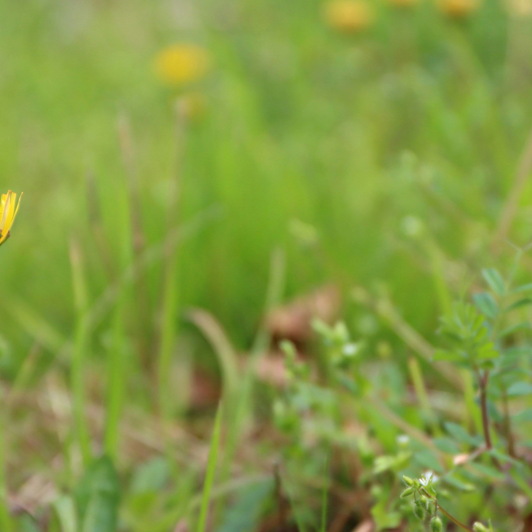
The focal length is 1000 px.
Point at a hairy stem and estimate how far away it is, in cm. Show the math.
Location: (485, 409)
Edge pixels: (483, 372), (489, 450)
Size in pixels = sqrt((489 - 483)^2 + (450 - 372)^2) = 78 px
Physical size ≈ 2.2 cm
Depth = focal length * physical size / size in pixels = 1000 * 2.2 / 78 = 28.2 cm
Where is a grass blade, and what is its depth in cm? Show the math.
Location: (79, 351)
Edge pixels: (74, 239), (84, 461)
Size in pixels = sqrt((84 - 74)^2 + (461 - 239)^2) = 222 px
Physical size ≈ 7.3 cm
Depth = focal length * physical size / size in pixels = 1000 * 7.3 / 222 = 32.9 cm
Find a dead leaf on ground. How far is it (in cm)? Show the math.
Location: (303, 314)
Edge pixels: (271, 334), (340, 293)
Size in pixels = sqrt((340 - 271)^2 + (334 - 293)^2) = 80 px
Physical size ≈ 3.4 cm
Depth = focal length * physical size / size in pixels = 1000 * 3.4 / 80 = 42.5 cm
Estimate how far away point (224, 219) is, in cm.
46.8
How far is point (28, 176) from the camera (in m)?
0.615
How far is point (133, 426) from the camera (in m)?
0.376
